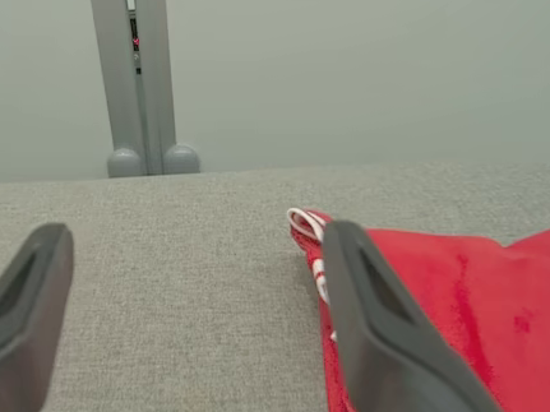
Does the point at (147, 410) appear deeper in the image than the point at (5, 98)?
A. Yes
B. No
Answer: B
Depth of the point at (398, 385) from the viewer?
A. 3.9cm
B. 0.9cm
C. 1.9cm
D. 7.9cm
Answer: D
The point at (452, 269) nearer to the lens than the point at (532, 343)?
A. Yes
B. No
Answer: B
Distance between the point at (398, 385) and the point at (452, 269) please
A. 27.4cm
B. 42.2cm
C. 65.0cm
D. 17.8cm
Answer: D
